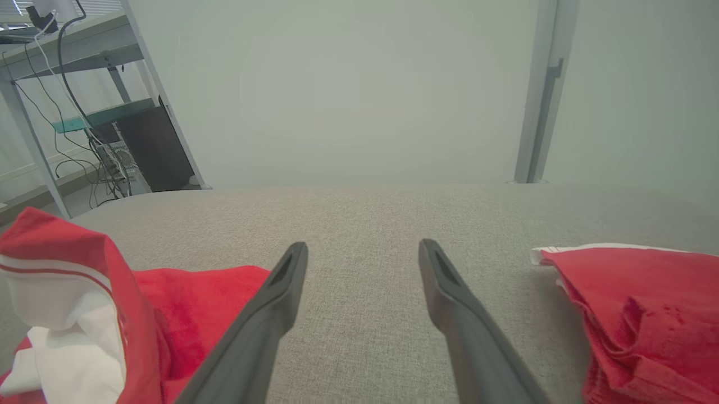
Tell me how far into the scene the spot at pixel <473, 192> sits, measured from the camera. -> Approx. 37.0 cm
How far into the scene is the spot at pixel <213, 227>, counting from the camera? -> Approx. 37.2 cm
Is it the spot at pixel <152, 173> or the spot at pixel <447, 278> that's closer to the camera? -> The spot at pixel <447, 278>
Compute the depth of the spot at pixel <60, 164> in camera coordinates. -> Approx. 168.4 cm
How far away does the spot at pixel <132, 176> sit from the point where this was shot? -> Approx. 140.1 cm
